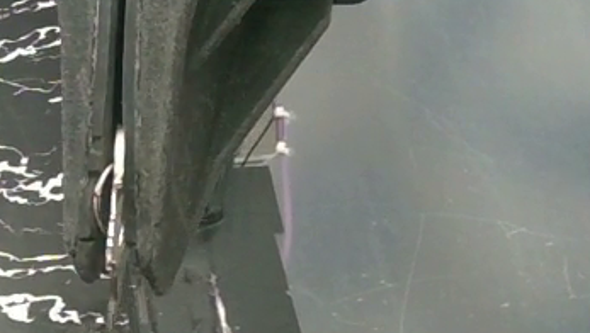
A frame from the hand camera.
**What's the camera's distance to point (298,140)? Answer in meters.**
About 0.649 m from the camera.

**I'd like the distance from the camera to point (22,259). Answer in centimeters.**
The depth is 52.8 cm.

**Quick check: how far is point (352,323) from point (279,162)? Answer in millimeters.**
The distance is about 151 mm.

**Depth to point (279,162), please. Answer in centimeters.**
Approximately 63.2 cm.

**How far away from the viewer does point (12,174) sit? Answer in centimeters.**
Point (12,174) sits about 56.8 cm away.

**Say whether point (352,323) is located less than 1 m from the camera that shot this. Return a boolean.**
true

